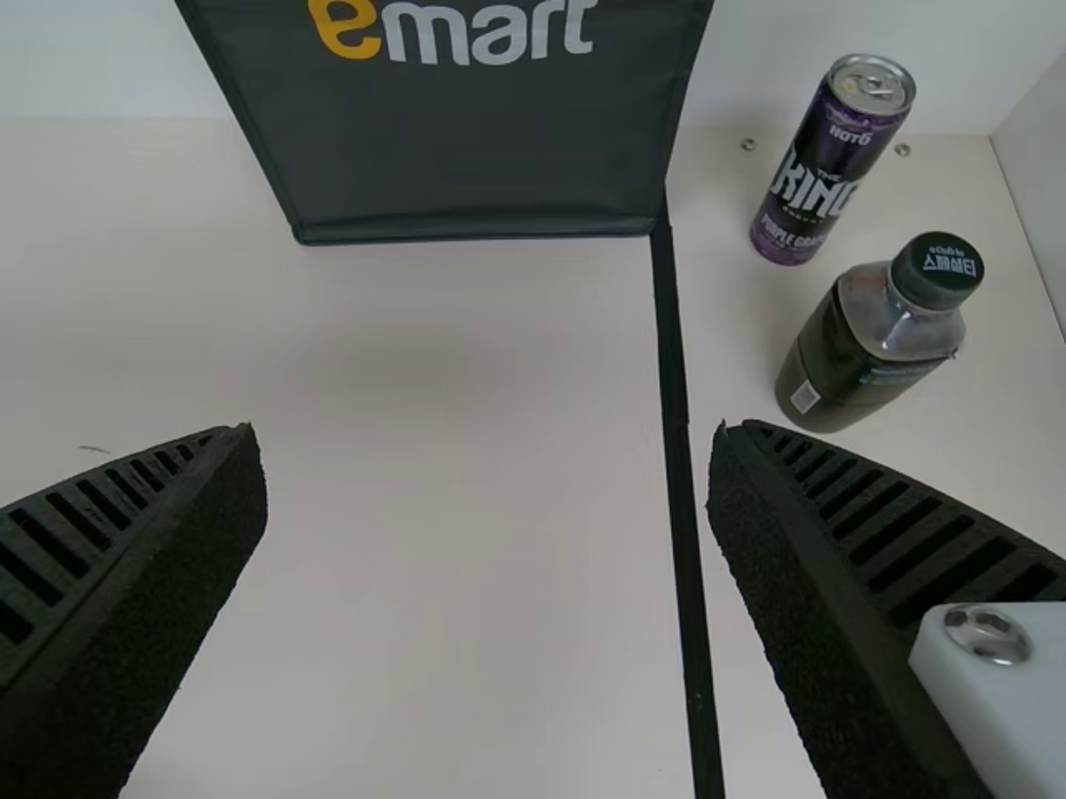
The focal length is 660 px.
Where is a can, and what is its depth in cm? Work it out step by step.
Location: (826, 158)
Edge pixels: (761, 253), (889, 60)
Size in pixels = √((889 - 761)² + (253 - 60)²) = 232 px
Real size ≈ 15.5 cm
Distance = focal length · real size / size in pixels = 660 · 15.5 / 232 = 44.1 cm
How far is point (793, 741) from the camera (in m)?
0.385
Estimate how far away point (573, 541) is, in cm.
43.1
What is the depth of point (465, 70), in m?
0.370
